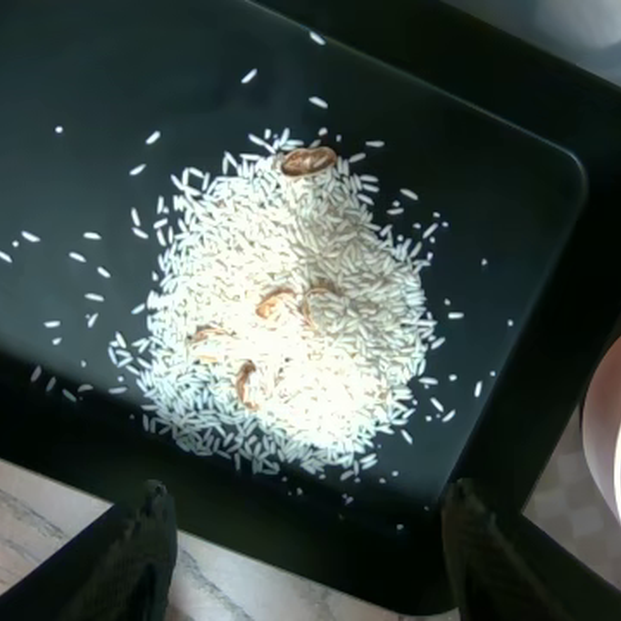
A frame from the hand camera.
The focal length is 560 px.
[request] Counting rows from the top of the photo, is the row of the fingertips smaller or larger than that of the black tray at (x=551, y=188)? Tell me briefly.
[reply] The row number is larger for the fingertips.
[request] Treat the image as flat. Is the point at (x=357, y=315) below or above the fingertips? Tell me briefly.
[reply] In the image, the point at (x=357, y=315) is above the fingertips.
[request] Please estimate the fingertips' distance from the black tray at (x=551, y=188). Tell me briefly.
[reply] About 0.172m.
